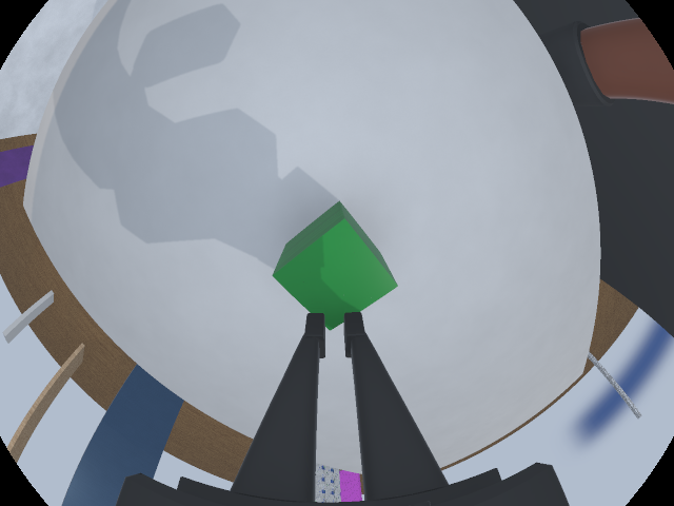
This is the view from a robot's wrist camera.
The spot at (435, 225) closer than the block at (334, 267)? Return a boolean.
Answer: false
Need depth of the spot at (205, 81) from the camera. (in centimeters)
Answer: 10.4cm
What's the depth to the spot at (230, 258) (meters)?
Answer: 0.150m
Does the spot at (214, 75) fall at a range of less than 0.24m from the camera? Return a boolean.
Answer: true
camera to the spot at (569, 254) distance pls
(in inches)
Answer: 6.4in
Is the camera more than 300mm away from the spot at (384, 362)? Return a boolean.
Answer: false
